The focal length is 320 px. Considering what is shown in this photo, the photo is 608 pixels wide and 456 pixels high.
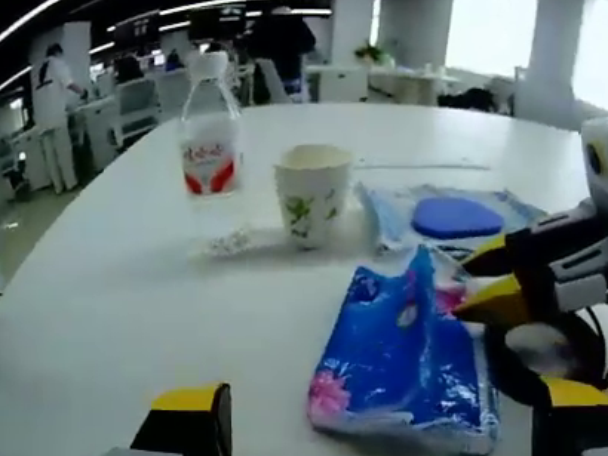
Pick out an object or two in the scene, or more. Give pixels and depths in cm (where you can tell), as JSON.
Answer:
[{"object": "paper cup", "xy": [312, 193], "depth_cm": 25.3}, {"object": "blue flowered tissue pack", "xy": [404, 366], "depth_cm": 15.6}, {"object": "white table", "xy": [89, 319]}, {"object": "water bottle", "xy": [208, 148]}]

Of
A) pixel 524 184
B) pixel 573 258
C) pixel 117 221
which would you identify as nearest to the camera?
pixel 573 258

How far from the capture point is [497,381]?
0.150m

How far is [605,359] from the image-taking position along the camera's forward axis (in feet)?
0.435

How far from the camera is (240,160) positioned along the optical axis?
25.3cm

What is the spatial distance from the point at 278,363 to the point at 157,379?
0.085 metres

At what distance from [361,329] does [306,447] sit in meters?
0.085

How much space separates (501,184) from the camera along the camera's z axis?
0.417m

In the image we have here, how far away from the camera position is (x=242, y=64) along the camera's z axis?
2.546m

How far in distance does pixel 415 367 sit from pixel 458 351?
0.123 ft

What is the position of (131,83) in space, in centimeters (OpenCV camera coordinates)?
(-155.4, -123.7, 222.1)

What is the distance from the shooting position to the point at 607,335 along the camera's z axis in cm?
15.9

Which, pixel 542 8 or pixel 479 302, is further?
pixel 542 8

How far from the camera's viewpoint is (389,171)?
450mm

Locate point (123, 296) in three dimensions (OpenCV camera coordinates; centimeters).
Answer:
(-16.5, 5.6, 24.5)

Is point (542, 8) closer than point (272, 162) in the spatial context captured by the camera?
No

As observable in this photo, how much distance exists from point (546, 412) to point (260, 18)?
287.0cm

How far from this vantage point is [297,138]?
607mm
